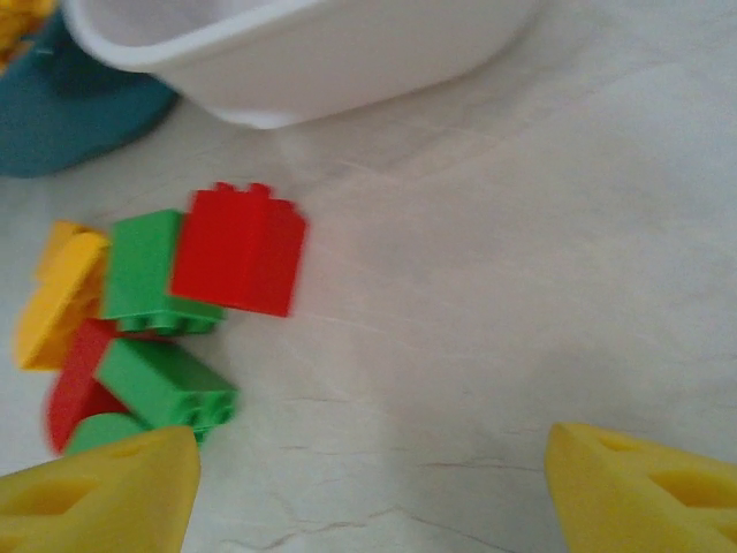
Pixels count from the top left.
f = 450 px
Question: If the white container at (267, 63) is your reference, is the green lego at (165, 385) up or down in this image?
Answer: Down

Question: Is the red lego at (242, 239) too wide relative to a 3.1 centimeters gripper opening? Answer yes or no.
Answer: Yes

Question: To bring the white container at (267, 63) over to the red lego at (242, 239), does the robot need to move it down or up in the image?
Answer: Down

